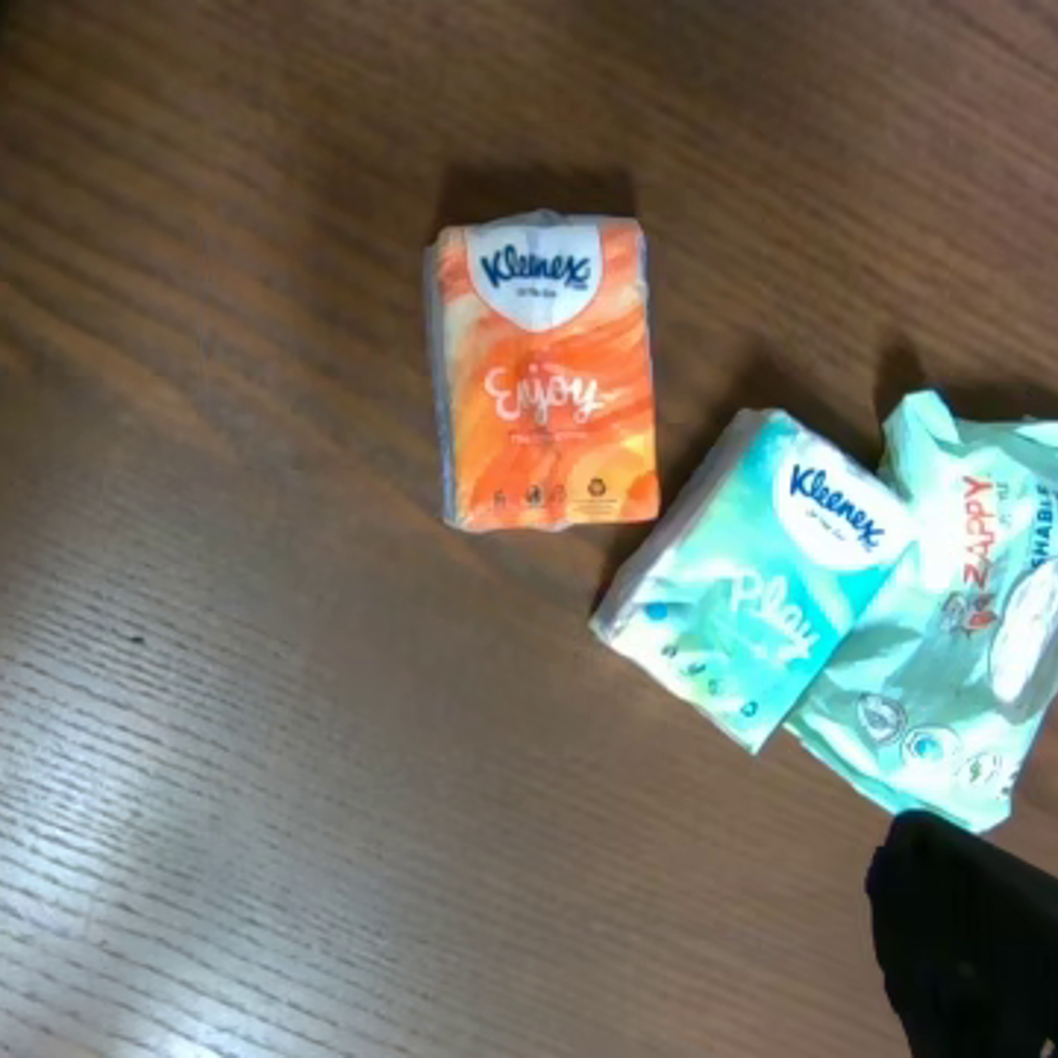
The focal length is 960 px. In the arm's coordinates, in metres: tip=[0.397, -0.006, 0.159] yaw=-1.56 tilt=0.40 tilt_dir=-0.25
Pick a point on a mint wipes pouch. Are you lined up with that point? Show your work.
Mint wipes pouch: pixel (974, 601)
Spot straight below the gripper: (321, 613)
Error right in the picture ≈ 0.166 m
Error up in the picture ≈ 0.007 m
Picture right, in the arm's axes = (cos(yaw), sin(yaw)) = (cos(-1.56), sin(-1.56)) = (0.011, -1.000)
Picture up, in the arm's axes = (-sin(yaw), cos(yaw)) = (1.000, 0.011)
Move = error right * picture right + error up * picture up = 0.166 * (0.011, -1.000) + 0.007 * (1.000, 0.011) = (0.009, -0.166) m
Goal = tip + move = (0.397, -0.006) + (0.009, -0.166) = (0.406, -0.172) m
Distance to move = sqrt(0.009^2 + (-0.166)^2) = 0.166 m
Lined up (within 0.02 m)? 0.166 >= 0.02, so no
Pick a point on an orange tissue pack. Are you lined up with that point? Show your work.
Orange tissue pack: pixel (542, 374)
Spot straight below the gripper: (321, 613)
Error right in the picture ≈ 0.052 m
Error up in the picture ≈ 0.062 m
Picture right, in the arm's axes = (cos(yaw), sin(yaw)) = (cos(-1.56), sin(-1.56)) = (0.011, -1.000)
Picture up, in the arm's axes = (-sin(yaw), cos(yaw)) = (1.000, 0.011)
Move = error right * picture right + error up * picture up = 0.052 * (0.011, -1.000) + 0.062 * (1.000, 0.011) = (0.063, -0.051) m
Goal = tip + move = (0.397, -0.006) + (0.063, -0.051) = (0.460, -0.057) m
Distance to move = sqrt(0.063^2 + (-0.051)^2) = 0.081 m
Lined up (within 0.02 m)? 0.081 >= 0.02, so no
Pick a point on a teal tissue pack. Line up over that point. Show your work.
Teal tissue pack: pixel (747, 574)
Spot straight below the gripper: (321, 613)
Error right in the picture ≈ 0.106 m
Error up in the picture ≈ 0.014 m
Picture right, in the arm's axes = (cos(yaw), sin(yaw)) = (cos(-1.56), sin(-1.56)) = (0.011, -1.000)
Picture up, in the arm's axes = (-sin(yaw), cos(yaw)) = (1.000, 0.011)
Move = error right * picture right + error up * picture up = 0.106 * (0.011, -1.000) + 0.014 * (1.000, 0.011) = (0.015, -0.106) m
Goal = tip + move = (0.397, -0.006) + (0.015, -0.106) = (0.412, -0.112) m
Distance to move = sqrt(0.015^2 + (-0.106)^2) = 0.107 m
Lined up already (within 0.02 m)? 0.107 >= 0.02, so no
